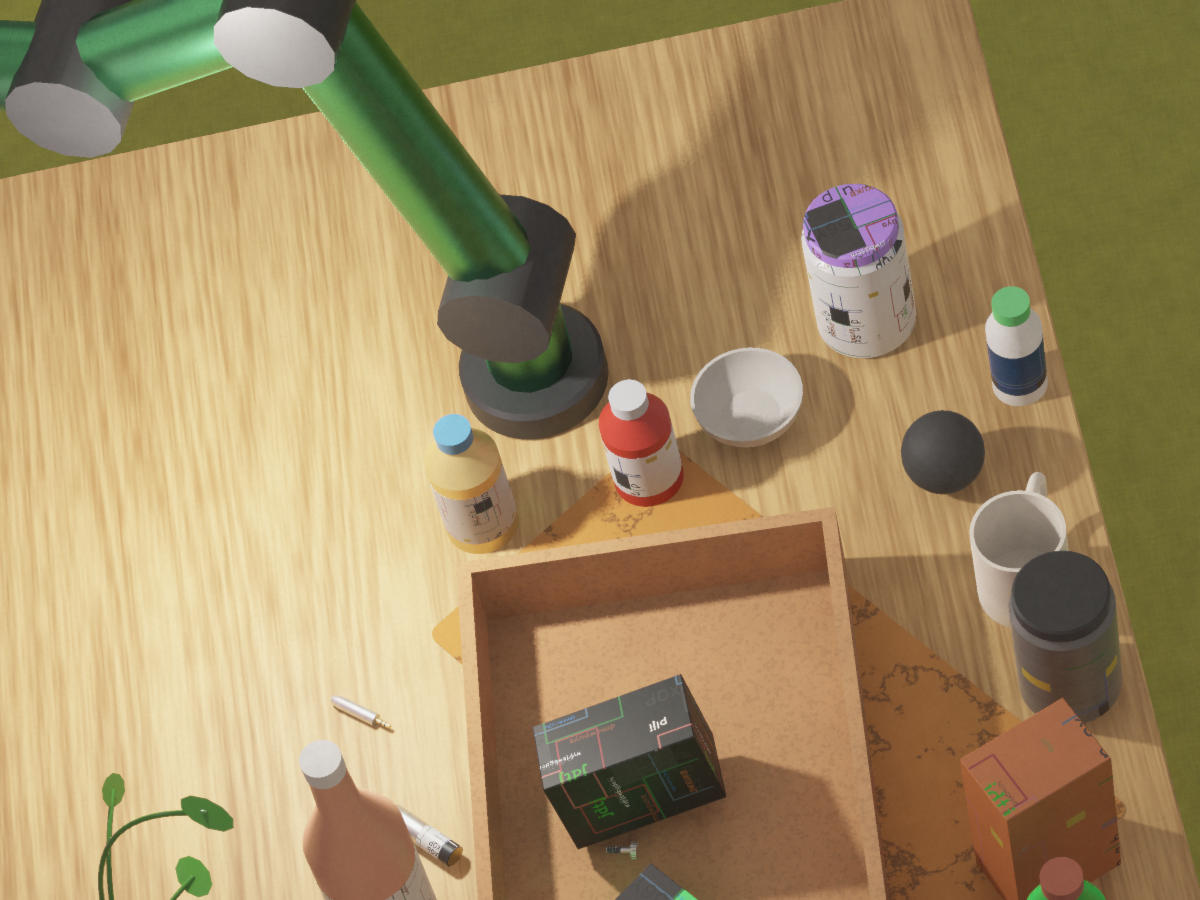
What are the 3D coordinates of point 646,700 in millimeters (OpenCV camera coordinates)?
(35, 189, 2974)

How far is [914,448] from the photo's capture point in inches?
122.30

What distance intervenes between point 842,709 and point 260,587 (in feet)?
1.625

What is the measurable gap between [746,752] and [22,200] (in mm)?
878

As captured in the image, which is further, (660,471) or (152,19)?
(660,471)

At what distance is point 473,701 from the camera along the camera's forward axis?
9.902 ft

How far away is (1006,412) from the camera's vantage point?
3181 millimetres

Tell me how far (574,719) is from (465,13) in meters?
1.567

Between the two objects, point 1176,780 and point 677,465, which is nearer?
point 677,465

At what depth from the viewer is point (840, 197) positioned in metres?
3.151

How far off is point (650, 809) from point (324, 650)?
1.090ft

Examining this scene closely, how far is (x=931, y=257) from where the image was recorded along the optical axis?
327.8 centimetres

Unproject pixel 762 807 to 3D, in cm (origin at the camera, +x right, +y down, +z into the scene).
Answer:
(12.4, 27.3, 301.0)

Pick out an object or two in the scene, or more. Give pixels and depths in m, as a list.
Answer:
- mug (1012, 541): 3.091 m
- battery (431, 839): 3.023 m

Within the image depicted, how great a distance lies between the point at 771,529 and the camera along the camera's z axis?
10.056 ft

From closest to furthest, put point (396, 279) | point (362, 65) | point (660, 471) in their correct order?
1. point (362, 65)
2. point (660, 471)
3. point (396, 279)

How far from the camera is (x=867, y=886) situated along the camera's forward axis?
2959 mm

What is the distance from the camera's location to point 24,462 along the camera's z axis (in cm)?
330.5
